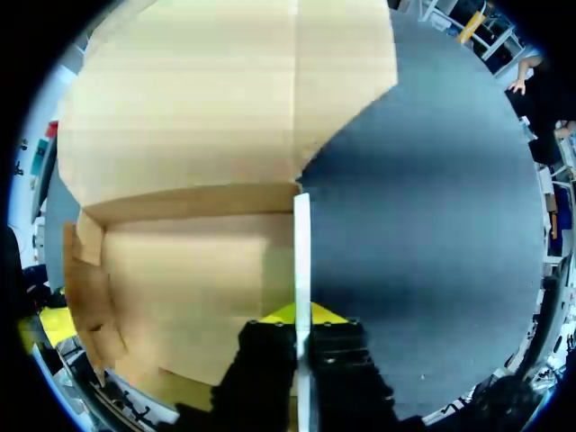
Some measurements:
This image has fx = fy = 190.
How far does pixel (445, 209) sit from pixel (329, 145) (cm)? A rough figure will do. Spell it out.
ten centimetres
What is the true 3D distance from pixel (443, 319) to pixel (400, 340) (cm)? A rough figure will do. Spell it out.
four centimetres
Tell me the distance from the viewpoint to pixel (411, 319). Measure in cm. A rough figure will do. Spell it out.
eleven centimetres
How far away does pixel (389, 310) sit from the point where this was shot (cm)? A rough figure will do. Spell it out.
eleven centimetres
